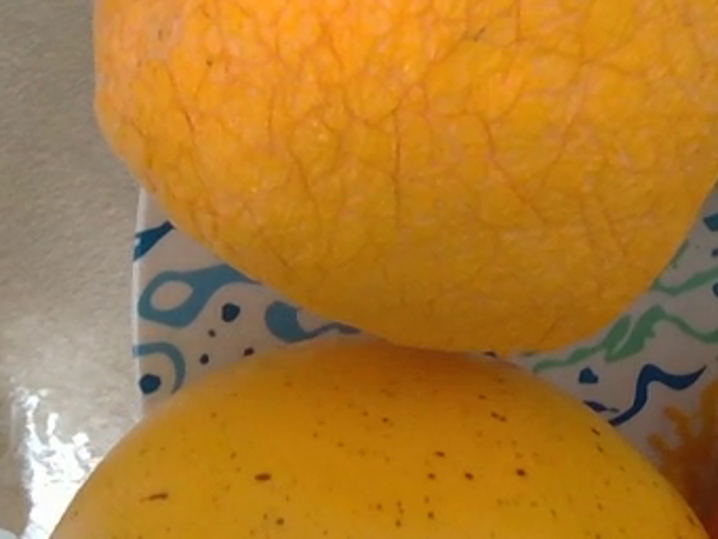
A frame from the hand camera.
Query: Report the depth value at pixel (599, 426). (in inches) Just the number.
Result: 3.3
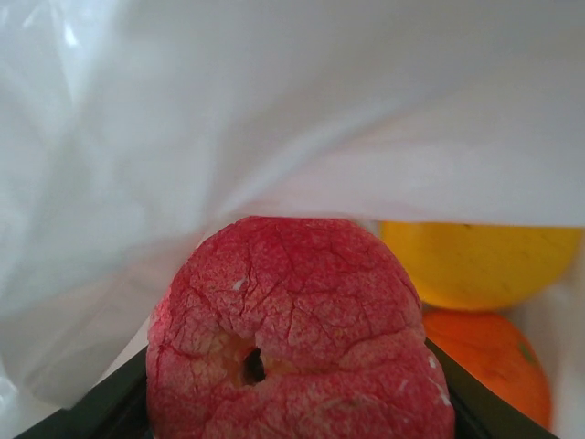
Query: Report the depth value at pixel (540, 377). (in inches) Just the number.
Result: 4.9
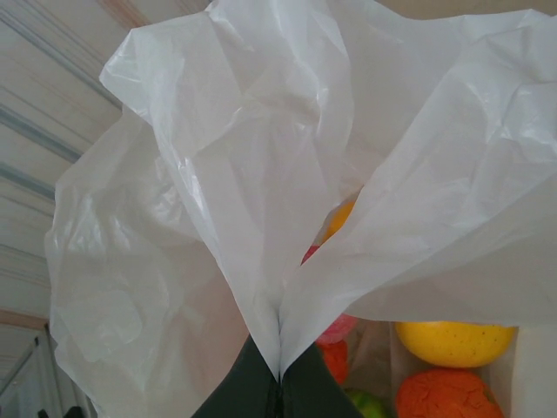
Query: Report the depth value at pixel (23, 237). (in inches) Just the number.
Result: 21.8
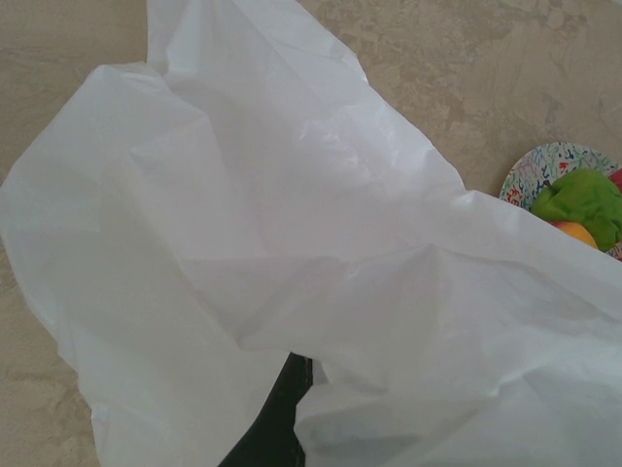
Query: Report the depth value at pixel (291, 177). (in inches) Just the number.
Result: 10.9
